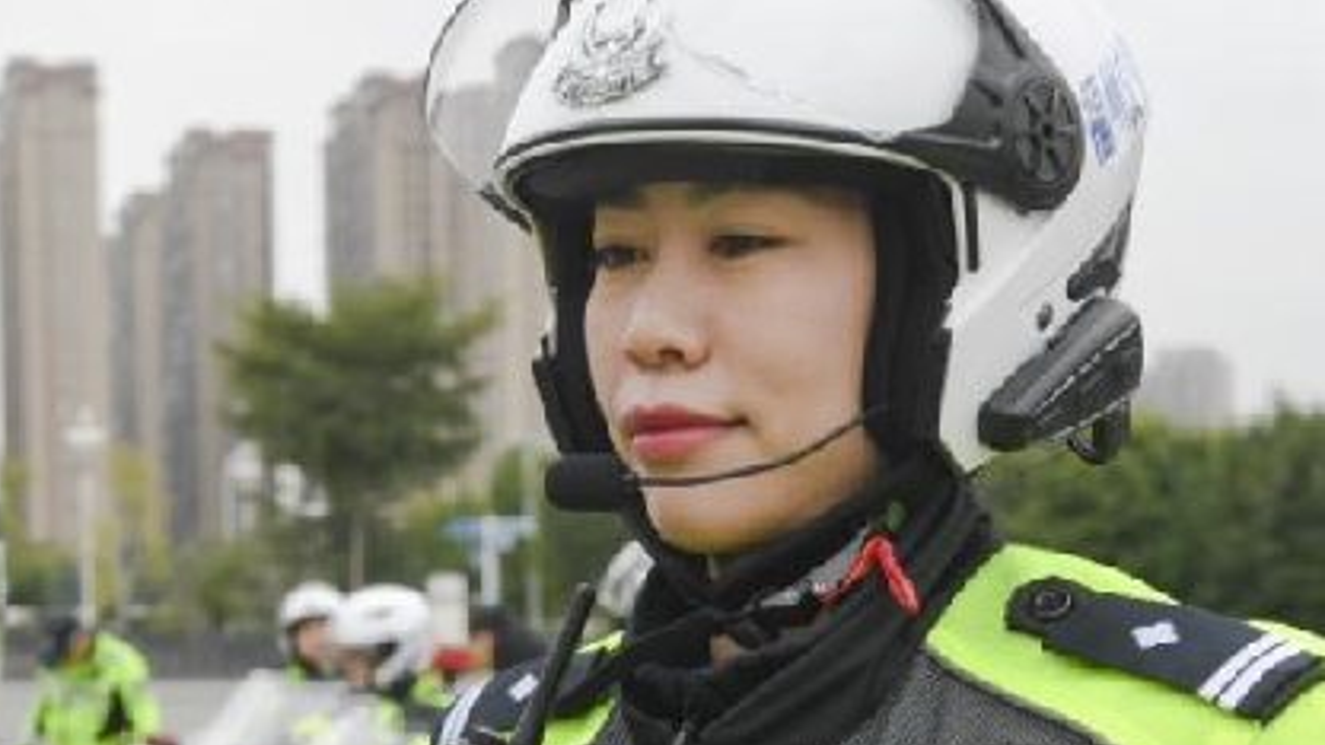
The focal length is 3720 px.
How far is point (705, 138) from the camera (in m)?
1.639
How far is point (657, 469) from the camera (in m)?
1.691
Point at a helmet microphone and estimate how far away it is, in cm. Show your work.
Location: (622, 482)
Endpoints: (546, 491), (883, 405)
Apparent span = √((883 - 546)² + (491 - 405)²) = 348 px
Actual span ≈ 16.3 cm
Depth = focal length · actual span / apparent span = 3720 · 16.3 / 348 = 174.2 cm
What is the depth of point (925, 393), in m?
1.676
